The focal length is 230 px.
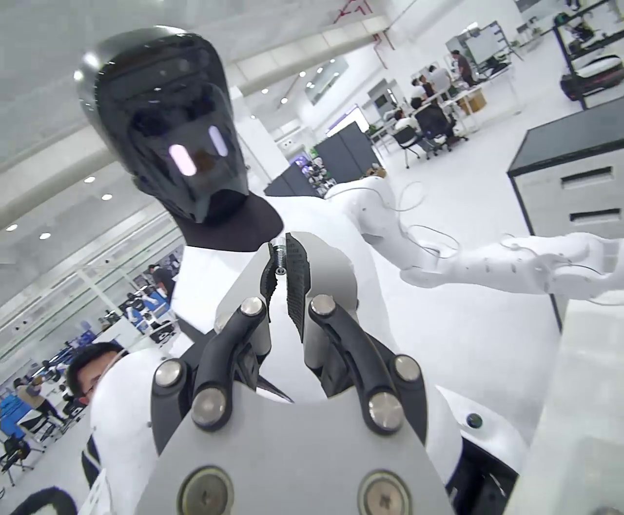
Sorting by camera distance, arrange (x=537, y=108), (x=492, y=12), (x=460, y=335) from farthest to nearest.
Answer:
(x=492, y=12) > (x=537, y=108) > (x=460, y=335)

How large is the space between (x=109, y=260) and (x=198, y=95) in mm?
6236

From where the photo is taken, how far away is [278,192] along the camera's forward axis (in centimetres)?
394.6

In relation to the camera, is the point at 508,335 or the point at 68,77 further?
the point at 68,77

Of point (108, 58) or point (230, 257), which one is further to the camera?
point (230, 257)

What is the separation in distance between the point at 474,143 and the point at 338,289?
4945 millimetres

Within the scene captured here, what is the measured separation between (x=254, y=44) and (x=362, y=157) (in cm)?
302.8

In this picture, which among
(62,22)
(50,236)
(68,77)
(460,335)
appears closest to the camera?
(460,335)

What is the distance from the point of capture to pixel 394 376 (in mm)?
68

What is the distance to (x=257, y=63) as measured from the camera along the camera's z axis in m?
4.478

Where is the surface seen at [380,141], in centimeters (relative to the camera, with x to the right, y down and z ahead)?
(183.2, -243.3, 510.2)

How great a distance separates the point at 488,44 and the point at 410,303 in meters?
4.809

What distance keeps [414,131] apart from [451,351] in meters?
3.736

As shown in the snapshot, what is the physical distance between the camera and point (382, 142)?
4888mm

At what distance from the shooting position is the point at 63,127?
10.580 ft

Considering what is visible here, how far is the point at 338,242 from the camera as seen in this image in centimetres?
32.9

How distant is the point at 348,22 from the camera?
5151 mm

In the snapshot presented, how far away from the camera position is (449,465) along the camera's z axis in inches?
16.86

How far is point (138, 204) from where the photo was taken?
5.237 meters

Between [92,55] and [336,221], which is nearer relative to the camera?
[92,55]

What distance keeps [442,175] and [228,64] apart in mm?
4333

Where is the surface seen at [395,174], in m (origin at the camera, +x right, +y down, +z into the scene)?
(1.956, -1.534, 4.642)

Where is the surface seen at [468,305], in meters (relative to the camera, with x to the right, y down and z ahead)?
(1.062, 0.345, 1.391)
